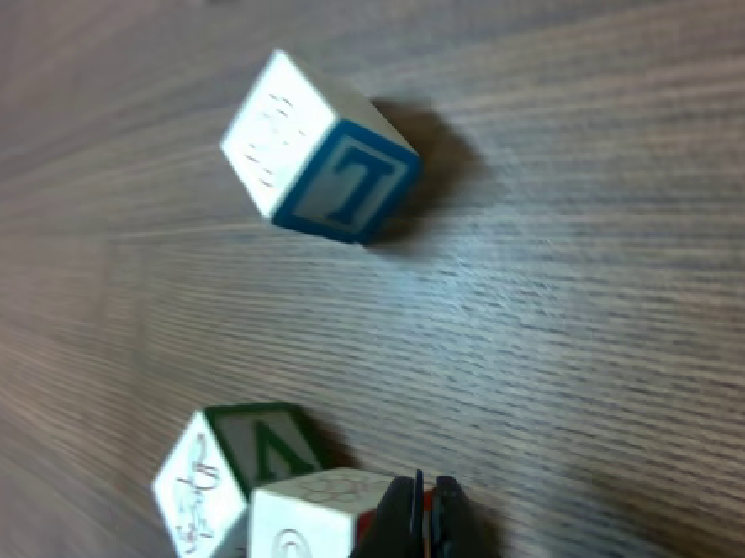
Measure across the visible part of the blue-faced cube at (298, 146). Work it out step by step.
Real span ≈ 4.3 cm
Endpoints: (239, 110), (394, 205)
Span in pixels = sqrt((394 - 239)^2 + (205 - 110)^2) = 182 px
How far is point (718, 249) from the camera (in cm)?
9.5
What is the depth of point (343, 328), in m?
0.147
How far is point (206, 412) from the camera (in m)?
0.132
